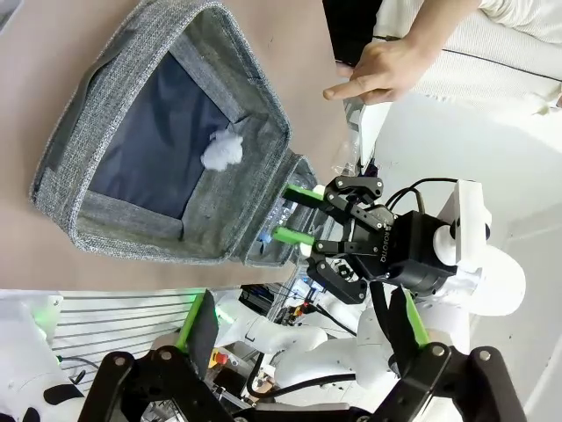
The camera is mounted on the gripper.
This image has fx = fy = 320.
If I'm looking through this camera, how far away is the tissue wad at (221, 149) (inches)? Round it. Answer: ~18 inches
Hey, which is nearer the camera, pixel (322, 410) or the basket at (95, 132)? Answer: pixel (322, 410)
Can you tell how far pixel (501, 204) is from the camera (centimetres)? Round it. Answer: ~306 centimetres
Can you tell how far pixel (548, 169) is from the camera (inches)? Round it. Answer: ~78 inches
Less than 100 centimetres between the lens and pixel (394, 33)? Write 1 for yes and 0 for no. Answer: 1
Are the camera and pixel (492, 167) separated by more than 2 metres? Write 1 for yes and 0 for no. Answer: 1
